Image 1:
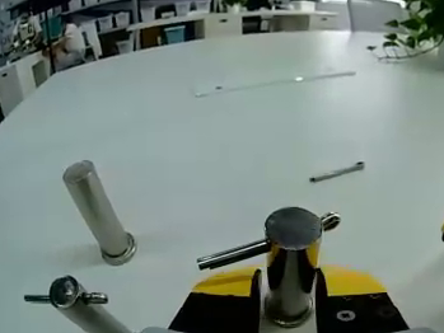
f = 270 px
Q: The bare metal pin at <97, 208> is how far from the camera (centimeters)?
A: 13.7
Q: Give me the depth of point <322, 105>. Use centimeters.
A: 31.8
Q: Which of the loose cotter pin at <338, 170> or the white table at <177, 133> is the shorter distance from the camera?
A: loose cotter pin
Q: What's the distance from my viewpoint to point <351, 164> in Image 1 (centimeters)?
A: 21.2
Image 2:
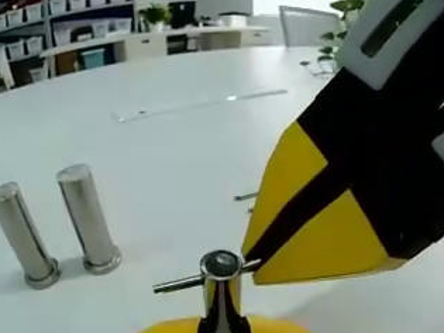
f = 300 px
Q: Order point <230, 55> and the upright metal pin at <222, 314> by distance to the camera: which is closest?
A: upright metal pin at <222, 314>
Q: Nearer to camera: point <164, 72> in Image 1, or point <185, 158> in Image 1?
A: point <185, 158> in Image 1
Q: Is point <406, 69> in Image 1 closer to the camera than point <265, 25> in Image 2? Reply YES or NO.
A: YES
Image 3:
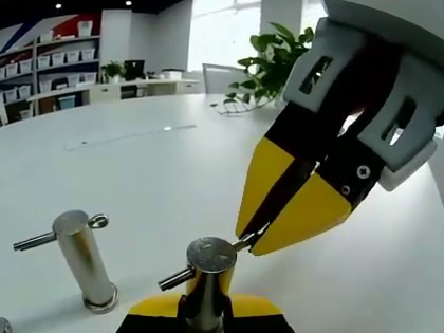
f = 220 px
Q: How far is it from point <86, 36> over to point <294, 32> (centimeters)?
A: 413.3
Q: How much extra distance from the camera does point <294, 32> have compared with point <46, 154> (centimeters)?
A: 193.4
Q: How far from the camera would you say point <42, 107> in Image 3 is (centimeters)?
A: 327.6
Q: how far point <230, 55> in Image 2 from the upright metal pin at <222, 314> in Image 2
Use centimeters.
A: 93.4
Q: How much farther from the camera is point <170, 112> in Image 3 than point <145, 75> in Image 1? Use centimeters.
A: 12.4
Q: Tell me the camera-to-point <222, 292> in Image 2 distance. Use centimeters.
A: 9.1
